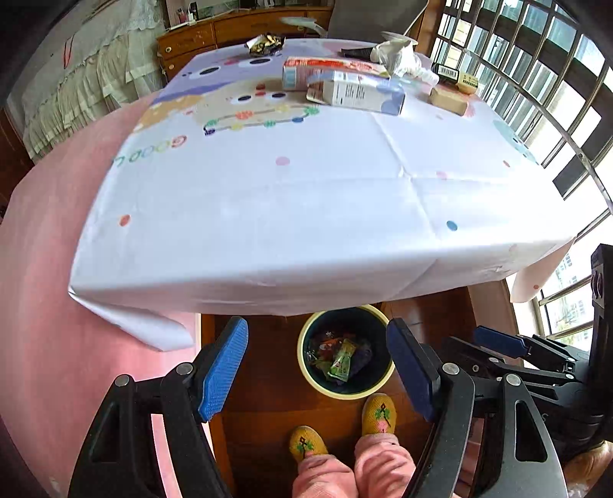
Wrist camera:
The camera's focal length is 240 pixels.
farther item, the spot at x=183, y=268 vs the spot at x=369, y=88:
The spot at x=369, y=88.
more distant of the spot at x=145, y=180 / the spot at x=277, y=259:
The spot at x=145, y=180.
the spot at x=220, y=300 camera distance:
19.4 centimeters.
